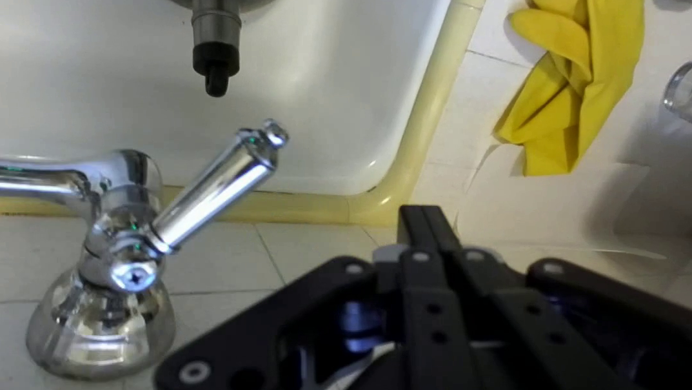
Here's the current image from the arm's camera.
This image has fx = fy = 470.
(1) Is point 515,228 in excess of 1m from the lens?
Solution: No.
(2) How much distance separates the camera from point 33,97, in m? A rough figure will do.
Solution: 0.43m.
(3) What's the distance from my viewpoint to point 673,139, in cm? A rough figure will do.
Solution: 59cm.
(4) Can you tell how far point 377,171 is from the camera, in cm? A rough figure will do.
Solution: 46cm.
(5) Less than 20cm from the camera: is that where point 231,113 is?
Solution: No.
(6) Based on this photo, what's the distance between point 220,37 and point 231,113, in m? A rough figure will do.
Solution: 0.15m.
